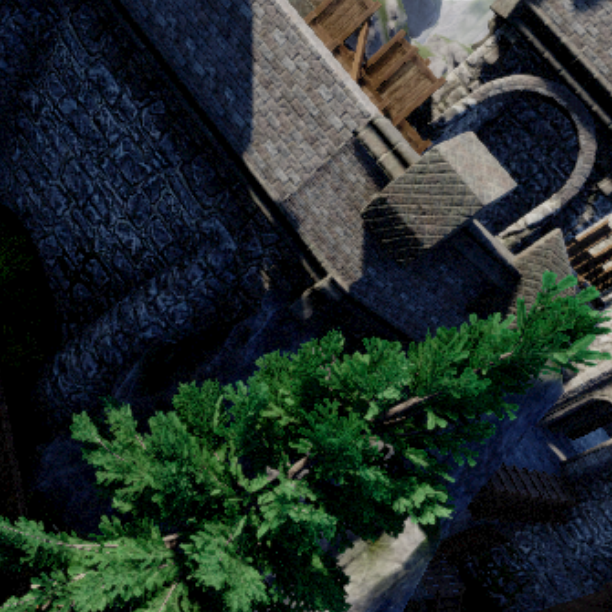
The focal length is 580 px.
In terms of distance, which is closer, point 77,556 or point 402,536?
point 77,556

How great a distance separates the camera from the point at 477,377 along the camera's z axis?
708cm

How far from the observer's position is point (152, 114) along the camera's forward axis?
13.8 meters

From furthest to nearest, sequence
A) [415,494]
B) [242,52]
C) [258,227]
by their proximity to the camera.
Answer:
[258,227] > [242,52] > [415,494]

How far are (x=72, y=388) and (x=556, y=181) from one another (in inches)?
589

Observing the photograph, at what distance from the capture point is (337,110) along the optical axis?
11.7 metres

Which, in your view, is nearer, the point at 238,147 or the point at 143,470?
the point at 143,470

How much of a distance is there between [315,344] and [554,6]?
10522 mm

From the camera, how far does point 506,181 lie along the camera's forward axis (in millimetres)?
11303

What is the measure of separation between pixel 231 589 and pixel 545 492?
59.9 ft

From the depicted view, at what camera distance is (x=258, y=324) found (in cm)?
1296

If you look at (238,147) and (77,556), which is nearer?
(77,556)

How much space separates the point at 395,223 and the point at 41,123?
10181 millimetres

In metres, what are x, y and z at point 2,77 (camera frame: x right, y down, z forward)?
(-8.09, -6.10, 14.58)

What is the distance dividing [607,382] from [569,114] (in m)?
15.3

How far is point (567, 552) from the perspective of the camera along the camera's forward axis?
25864 millimetres

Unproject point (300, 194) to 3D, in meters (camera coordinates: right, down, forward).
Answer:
(-0.20, -2.30, 12.30)

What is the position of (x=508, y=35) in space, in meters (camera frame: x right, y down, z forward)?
(4.46, -6.17, 14.52)

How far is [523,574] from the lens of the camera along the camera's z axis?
26.7m

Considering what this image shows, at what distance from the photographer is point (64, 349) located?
1453 centimetres

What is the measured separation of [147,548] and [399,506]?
11.5ft

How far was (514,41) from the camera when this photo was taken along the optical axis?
14501mm

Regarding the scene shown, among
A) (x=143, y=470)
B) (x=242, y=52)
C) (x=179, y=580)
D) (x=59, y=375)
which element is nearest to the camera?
(x=179, y=580)
